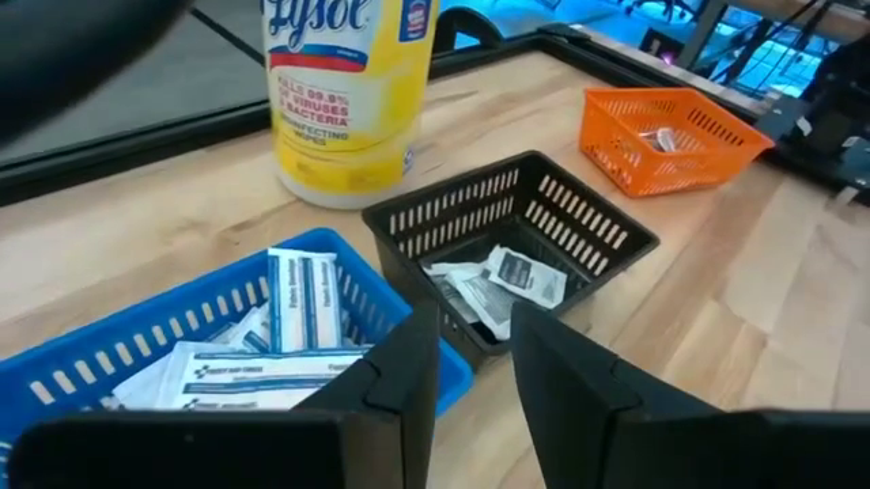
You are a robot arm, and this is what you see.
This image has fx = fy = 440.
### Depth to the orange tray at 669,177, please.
Somewhere near 40.6 cm.

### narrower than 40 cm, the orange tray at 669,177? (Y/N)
Y.

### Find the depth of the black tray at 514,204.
35.1 cm, roughly.

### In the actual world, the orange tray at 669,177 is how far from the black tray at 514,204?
16.6 cm

